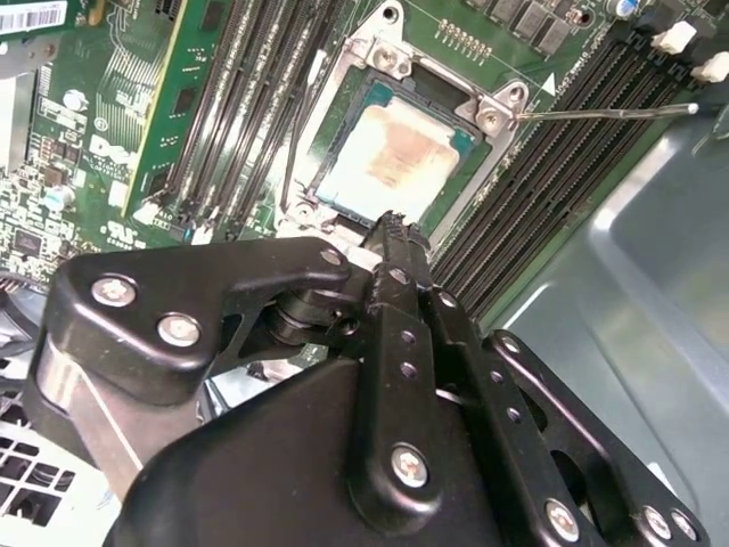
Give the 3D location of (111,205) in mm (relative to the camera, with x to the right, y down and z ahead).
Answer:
(-111, -29, 199)

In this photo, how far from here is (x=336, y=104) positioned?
6.84 inches

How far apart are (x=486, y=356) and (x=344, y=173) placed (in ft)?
0.344

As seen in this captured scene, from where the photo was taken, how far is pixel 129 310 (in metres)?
0.067

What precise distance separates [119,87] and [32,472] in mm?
191

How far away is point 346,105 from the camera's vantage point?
0.174 meters

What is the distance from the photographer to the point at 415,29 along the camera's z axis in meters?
0.160

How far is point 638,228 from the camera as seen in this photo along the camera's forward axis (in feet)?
0.594

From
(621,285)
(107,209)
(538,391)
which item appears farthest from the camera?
(107,209)

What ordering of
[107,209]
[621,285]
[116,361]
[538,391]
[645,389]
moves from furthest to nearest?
1. [107,209]
2. [621,285]
3. [645,389]
4. [538,391]
5. [116,361]

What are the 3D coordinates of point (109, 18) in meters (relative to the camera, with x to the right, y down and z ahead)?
(-0.089, -0.089, 0.158)

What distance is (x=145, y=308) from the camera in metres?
0.069

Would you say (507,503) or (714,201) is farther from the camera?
(714,201)

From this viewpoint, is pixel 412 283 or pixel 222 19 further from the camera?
pixel 222 19

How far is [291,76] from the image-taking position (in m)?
0.168

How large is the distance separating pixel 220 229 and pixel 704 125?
0.644 feet

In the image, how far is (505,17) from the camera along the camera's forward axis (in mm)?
153

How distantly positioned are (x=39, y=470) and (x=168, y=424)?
0.726ft

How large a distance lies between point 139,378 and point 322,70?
138 mm

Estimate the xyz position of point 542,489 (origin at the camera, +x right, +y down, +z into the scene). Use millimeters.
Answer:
(28, 34, 70)

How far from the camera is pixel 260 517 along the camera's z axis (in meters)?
0.053

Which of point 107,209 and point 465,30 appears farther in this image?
point 107,209

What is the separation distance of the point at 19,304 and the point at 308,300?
0.693 feet
